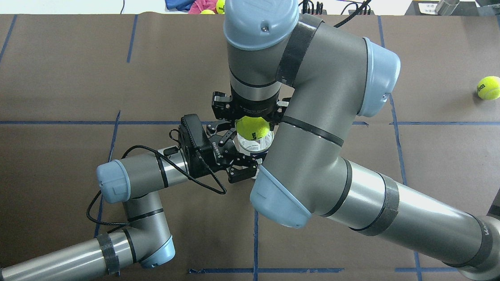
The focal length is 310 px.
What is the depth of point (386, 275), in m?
0.756
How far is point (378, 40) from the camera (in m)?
1.005
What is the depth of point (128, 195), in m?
0.559
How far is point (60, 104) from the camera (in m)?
0.909
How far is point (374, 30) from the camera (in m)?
1.021
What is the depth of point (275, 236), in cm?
78.5
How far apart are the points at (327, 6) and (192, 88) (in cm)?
63.5
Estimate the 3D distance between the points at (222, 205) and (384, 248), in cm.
42.2
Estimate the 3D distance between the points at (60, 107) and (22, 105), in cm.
11.8
